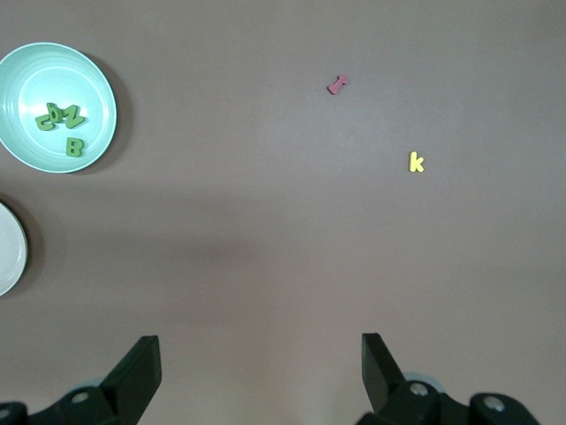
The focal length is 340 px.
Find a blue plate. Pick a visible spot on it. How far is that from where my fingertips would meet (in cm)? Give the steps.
Where the fingertips would meet: at (262, 338), depth ≈ 16.4 cm
Blue plate: at (42, 74), depth ≈ 54.6 cm
Ahead = object depth - fingertip depth = 54.6 - 16.4 = 38.2 cm
Right of the fingertips ≈ -38.0 cm
Down from the fingertips ≈ -28.4 cm
Total distance = √(ahead² + right² + down²) = √(38.2² + (-38.0)² + (-28.4)²) = 60.9 cm
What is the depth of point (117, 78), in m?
0.555
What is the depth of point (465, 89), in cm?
56.6
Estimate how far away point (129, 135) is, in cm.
57.0
